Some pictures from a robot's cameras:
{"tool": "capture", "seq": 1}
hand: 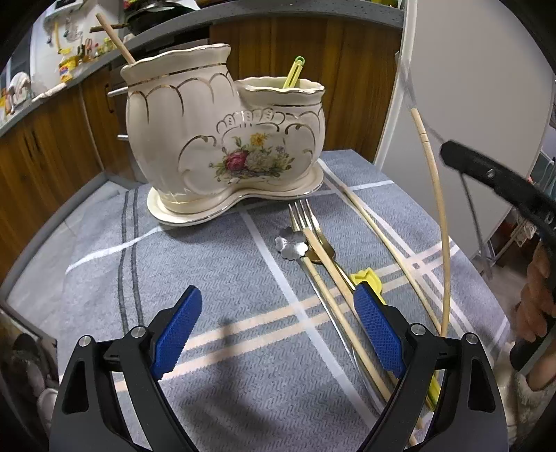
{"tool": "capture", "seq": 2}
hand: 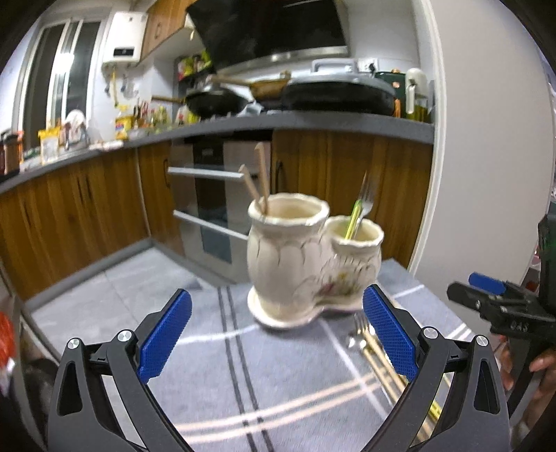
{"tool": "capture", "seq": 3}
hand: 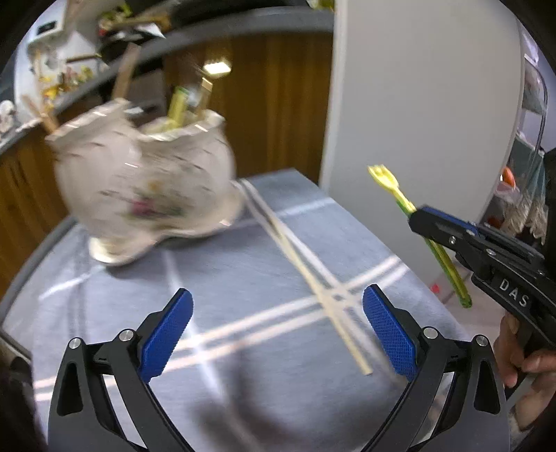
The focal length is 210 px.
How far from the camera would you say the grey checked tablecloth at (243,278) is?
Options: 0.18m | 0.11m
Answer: 0.18m
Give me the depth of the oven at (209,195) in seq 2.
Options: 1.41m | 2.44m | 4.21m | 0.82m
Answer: 0.82m
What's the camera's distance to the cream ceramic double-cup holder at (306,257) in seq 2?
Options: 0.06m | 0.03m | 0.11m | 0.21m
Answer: 0.21m
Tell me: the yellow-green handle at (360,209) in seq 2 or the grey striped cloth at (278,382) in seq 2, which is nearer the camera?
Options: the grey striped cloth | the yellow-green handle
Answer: the grey striped cloth
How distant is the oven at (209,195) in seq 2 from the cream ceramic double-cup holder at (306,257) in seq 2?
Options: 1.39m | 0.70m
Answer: 0.70m
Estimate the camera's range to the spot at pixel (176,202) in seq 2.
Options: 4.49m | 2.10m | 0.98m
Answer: 0.98m
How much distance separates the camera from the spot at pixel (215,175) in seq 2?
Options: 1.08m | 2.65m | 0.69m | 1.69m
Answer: 0.69m
